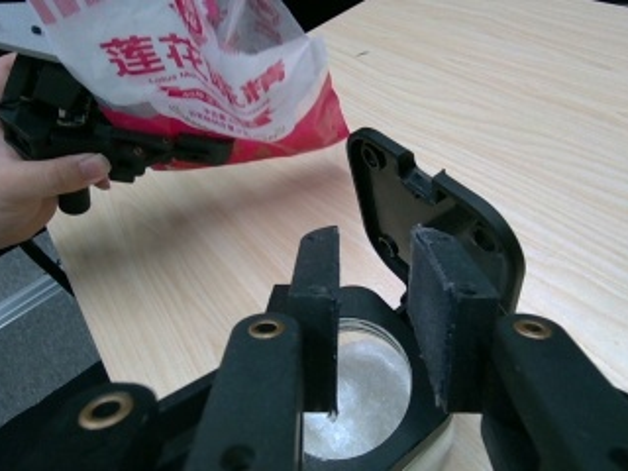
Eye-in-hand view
what depth is pixel (79, 242) at
(in cm)
Answer:
39.6 cm
Is it pixel (97, 97) or pixel (314, 136) that's closer to the camera?
Answer:
Pixel (97, 97)
Seen from the camera, which is farther off, pixel (212, 332) or pixel (157, 53)?
Answer:
Pixel (212, 332)
Tell me how far into the scene pixel (101, 50) sits, measured from the camera. (in cm)
Answer:
22.3 cm
Could you tell me how far apart pixel (79, 242) and pixel (101, 50) really are, in cm?
Answer:
22.6 cm
